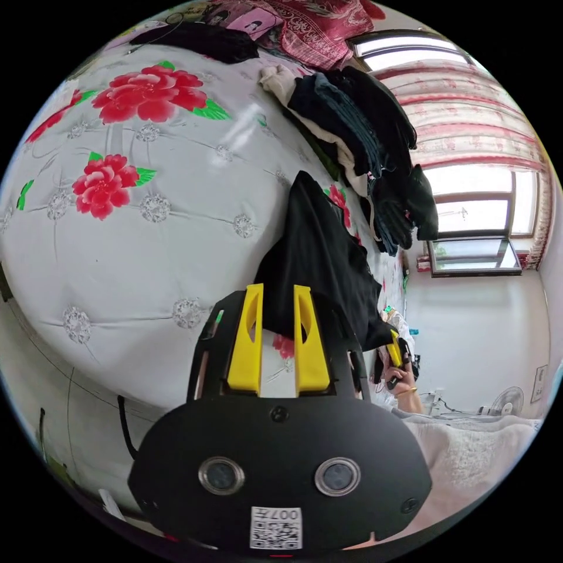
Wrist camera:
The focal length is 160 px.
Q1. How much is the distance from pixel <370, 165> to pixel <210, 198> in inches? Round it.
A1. approx 28 inches

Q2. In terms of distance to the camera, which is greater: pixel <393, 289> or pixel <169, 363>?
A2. Pixel <393, 289>, I'd say.

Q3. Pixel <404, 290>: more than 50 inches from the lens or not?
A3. yes

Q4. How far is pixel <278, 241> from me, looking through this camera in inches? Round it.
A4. The depth is 14 inches.

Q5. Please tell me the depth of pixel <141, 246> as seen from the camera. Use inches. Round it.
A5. Roughly 7 inches.

